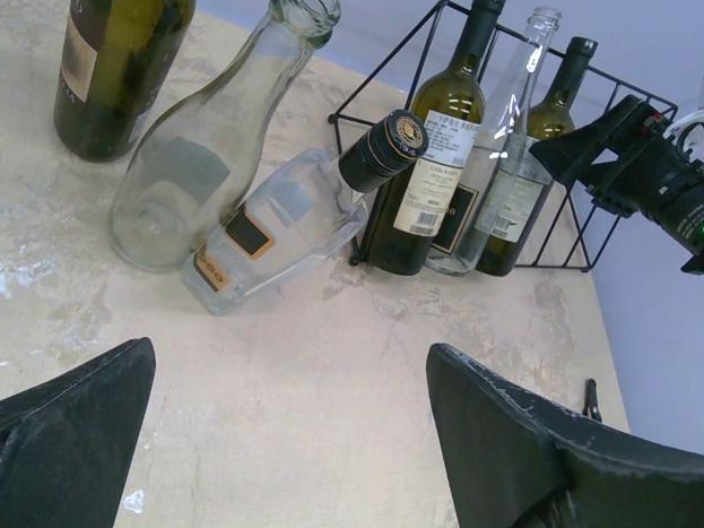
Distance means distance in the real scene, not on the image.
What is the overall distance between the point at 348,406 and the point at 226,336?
15.3 cm

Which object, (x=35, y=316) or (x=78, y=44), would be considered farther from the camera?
(x=35, y=316)

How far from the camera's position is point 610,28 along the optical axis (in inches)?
27.35

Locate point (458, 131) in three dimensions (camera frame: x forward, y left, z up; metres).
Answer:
(0.493, -0.104, 0.131)

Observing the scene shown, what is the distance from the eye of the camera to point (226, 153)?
303 mm

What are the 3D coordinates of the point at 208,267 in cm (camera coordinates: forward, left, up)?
(40.4, 12.2, -0.3)

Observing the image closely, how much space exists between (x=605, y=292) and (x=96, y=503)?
972 millimetres

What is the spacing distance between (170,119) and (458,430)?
0.268m

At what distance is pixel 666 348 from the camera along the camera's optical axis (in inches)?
32.59

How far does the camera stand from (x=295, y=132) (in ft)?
1.930

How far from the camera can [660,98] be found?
2.645 ft

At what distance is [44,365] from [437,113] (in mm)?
416

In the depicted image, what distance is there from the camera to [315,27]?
8.92 inches

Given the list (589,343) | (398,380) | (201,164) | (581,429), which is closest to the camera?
(581,429)

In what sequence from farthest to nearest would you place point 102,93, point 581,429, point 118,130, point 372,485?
point 372,485 > point 118,130 > point 102,93 > point 581,429

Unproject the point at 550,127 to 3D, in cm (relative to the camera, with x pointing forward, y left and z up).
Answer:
(59.5, -23.3, 16.1)

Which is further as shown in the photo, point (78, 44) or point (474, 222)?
point (474, 222)

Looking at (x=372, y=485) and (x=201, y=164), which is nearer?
(x=201, y=164)

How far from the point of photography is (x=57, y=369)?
366mm

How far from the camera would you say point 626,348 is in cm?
87.7

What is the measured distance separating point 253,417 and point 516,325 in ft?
1.426

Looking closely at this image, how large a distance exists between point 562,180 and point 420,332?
234 millimetres

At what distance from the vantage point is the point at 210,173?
31.6cm
